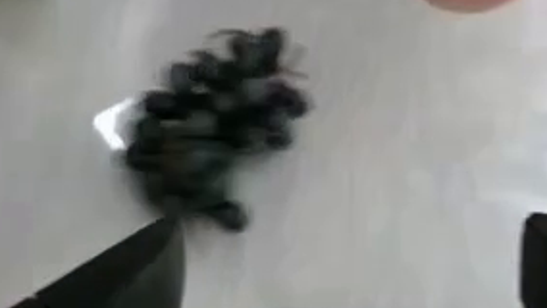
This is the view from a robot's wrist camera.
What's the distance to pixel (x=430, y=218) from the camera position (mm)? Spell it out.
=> three hundred fifty-seven millimetres
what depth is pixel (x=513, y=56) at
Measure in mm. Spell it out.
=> four hundred fifty-one millimetres
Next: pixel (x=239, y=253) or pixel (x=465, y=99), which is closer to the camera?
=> pixel (x=239, y=253)
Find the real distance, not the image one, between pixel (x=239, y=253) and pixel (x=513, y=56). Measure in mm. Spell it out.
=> two hundred sixty-one millimetres
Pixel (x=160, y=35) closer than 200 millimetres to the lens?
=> no
